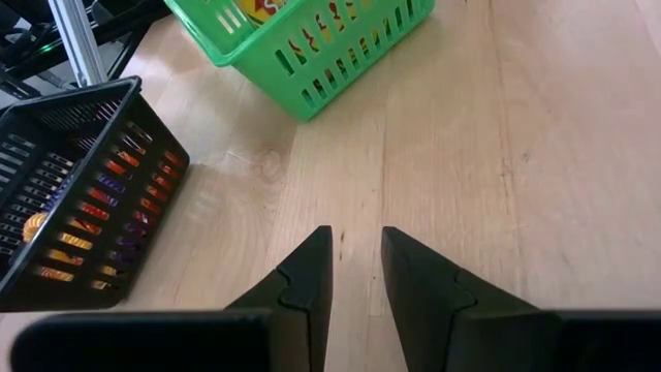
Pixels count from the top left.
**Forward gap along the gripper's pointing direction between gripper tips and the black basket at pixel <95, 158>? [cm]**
3.9 centimetres

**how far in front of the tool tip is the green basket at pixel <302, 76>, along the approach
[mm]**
52 millimetres

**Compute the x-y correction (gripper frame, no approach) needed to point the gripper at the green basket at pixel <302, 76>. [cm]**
left by 2.2 centimetres, up by 4.8 centimetres

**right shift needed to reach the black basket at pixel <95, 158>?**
no

